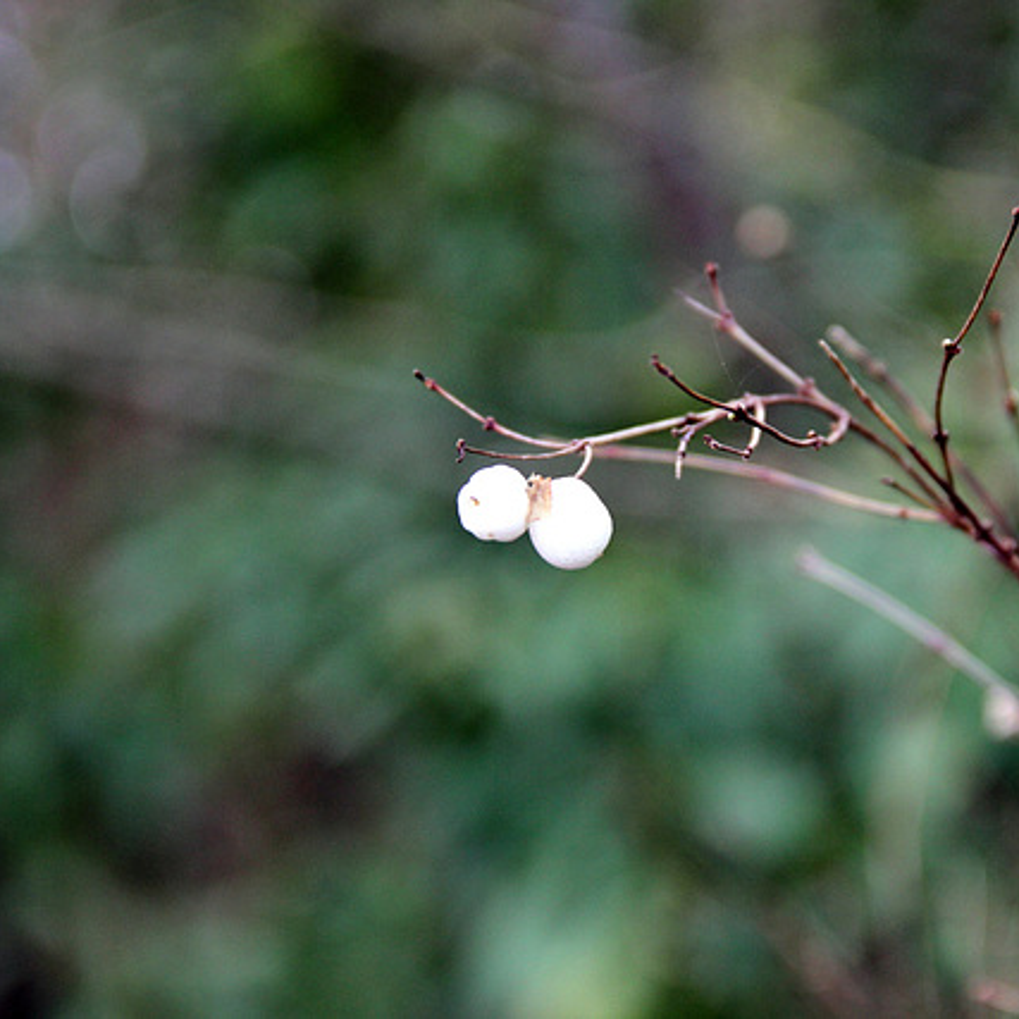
the round white fruit @ (569, 523)_width (centimetres) ... 1.0
longest side of the pair of white berry @ (538, 514) (centimetres) ... 2.0
distance camera to the pair of white berry @ (538, 514) (centimetres) ... 18.1
d(the pair of white berry @ (538, 514), the thin twig @ (998, 688)) (centimetres) ... 7.5
